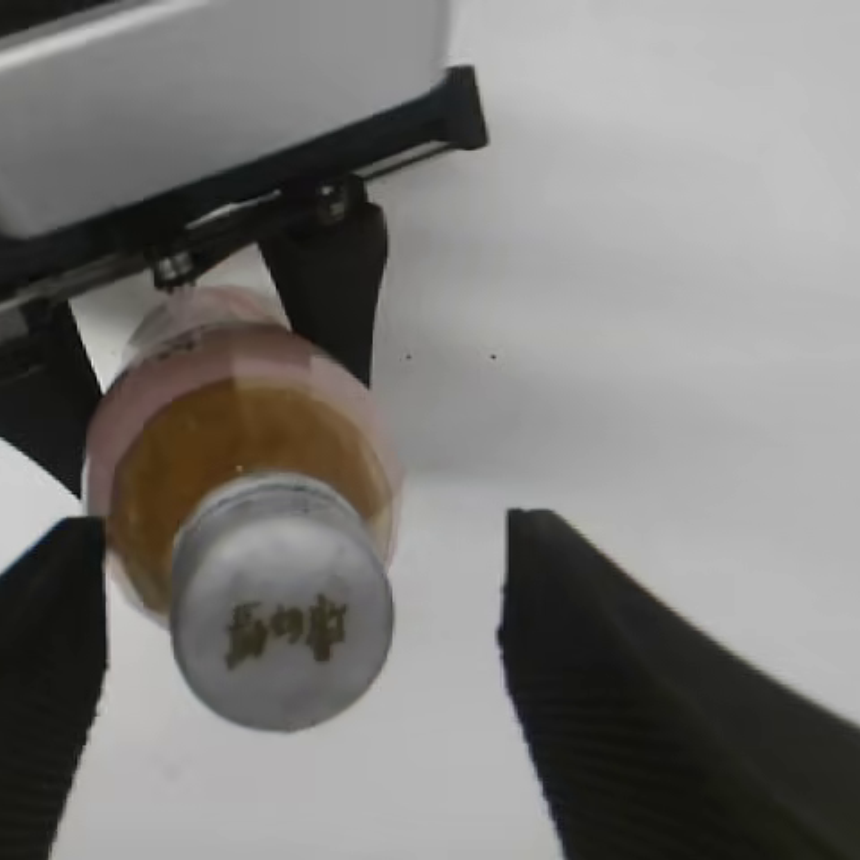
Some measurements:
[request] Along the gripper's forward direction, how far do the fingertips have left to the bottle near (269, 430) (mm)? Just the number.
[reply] 23
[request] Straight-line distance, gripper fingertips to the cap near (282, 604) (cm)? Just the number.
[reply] 2.2
